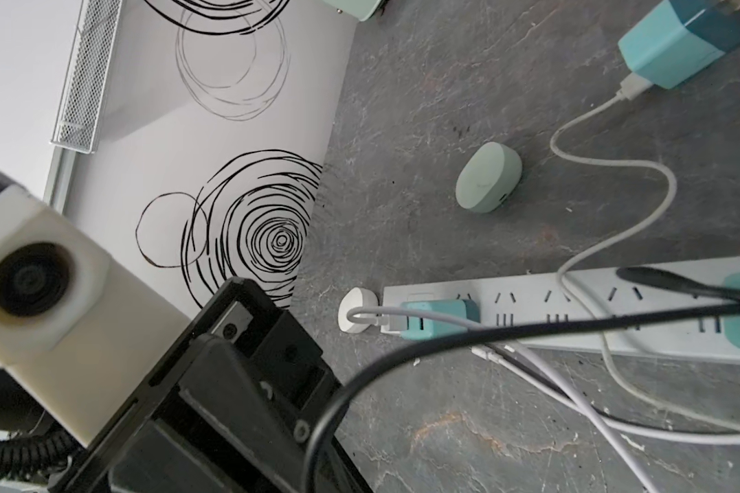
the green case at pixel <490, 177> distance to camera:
15.6 inches
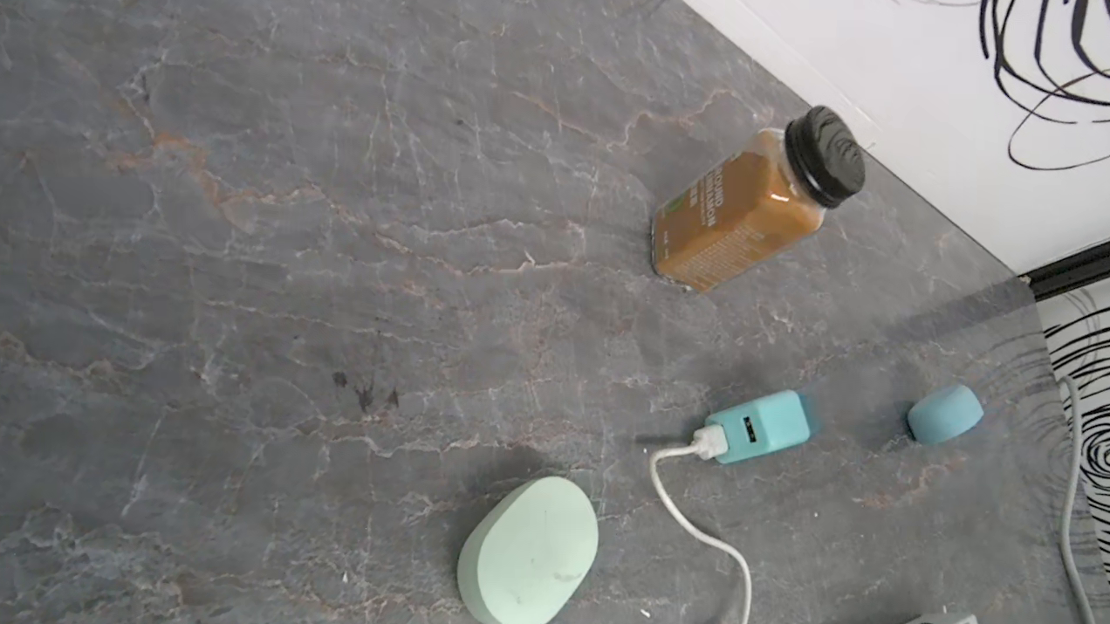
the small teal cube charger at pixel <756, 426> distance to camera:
11.6 inches
